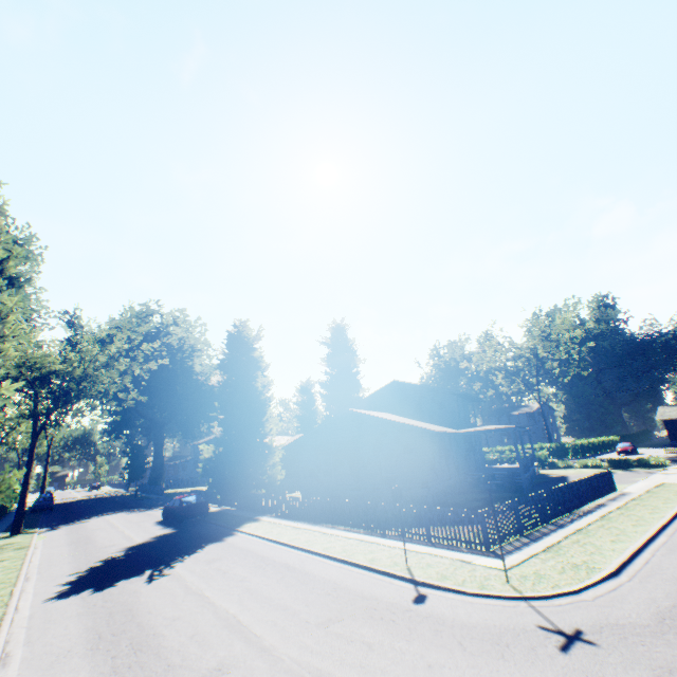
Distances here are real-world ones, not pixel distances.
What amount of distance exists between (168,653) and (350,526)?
11118mm

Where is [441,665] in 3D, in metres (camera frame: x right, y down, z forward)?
(1.77, 5.63, 5.82)

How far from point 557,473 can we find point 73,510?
5160 cm

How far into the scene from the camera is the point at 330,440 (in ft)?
84.6

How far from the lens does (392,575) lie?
10125 millimetres

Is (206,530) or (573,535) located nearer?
(573,535)

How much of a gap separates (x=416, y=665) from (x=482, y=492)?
22.0m

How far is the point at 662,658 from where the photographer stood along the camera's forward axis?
5523 millimetres

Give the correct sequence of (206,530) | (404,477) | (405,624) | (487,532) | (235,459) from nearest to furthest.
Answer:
(405,624), (487,532), (206,530), (404,477), (235,459)

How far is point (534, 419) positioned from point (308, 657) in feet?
261

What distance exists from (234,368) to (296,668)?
2462 cm

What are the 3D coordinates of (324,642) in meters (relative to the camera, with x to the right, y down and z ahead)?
(-0.29, 6.18, 6.88)

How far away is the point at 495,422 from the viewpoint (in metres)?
79.1

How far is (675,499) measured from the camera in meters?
16.5

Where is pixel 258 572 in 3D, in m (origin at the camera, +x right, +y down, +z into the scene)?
(-2.72, 7.97, 11.51)

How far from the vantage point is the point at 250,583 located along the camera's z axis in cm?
1058

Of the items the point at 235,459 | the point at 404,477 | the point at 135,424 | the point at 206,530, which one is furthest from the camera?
the point at 135,424

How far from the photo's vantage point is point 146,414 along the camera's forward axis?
184 feet

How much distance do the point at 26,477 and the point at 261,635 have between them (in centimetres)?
2733

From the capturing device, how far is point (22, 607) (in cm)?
1027

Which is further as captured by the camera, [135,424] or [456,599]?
[135,424]

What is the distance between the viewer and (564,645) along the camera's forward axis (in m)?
6.07

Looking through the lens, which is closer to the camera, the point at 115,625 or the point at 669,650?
the point at 669,650
